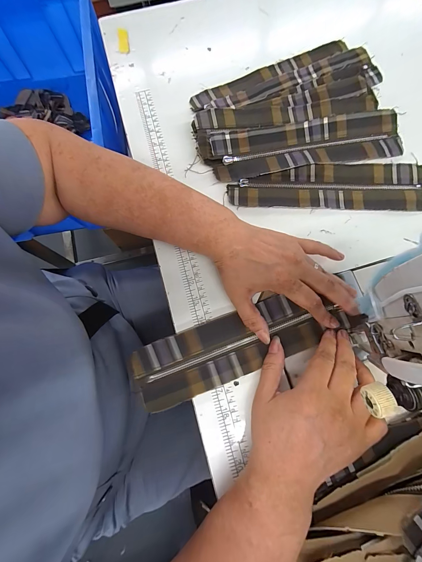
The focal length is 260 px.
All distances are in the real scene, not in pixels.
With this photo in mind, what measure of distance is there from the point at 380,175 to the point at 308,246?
15.9 centimetres

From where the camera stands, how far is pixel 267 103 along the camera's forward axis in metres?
0.354

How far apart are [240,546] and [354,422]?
137 mm

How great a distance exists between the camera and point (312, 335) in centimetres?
28.9

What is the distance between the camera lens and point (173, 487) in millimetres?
415

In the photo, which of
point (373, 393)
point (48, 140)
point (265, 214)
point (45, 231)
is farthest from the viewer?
point (45, 231)

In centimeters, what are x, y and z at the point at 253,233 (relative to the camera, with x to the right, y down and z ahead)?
(4.8, -5.4, 28.5)

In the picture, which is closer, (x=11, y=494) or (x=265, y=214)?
(x=11, y=494)

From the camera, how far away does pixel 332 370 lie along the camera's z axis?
0.248 metres

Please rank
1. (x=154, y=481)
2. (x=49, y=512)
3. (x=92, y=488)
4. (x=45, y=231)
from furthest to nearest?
(x=45, y=231) > (x=154, y=481) > (x=92, y=488) > (x=49, y=512)

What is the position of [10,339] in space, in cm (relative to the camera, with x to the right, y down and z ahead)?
(-15.7, 4.6, 20.0)

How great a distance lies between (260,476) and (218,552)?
6.5cm

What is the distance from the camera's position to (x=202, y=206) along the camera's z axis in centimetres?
27.5

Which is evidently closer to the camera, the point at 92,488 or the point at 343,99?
the point at 92,488

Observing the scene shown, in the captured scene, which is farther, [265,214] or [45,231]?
[45,231]

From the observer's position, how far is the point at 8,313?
206 mm

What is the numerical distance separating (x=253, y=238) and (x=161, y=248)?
116 millimetres

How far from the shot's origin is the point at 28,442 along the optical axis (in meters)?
0.196

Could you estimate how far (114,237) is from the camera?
3.148 ft

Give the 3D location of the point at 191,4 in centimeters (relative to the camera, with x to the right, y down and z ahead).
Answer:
(-3.2, -46.4, 42.7)

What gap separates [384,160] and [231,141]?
0.683ft

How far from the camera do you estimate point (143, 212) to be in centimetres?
27.4

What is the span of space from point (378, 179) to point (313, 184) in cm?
8.8
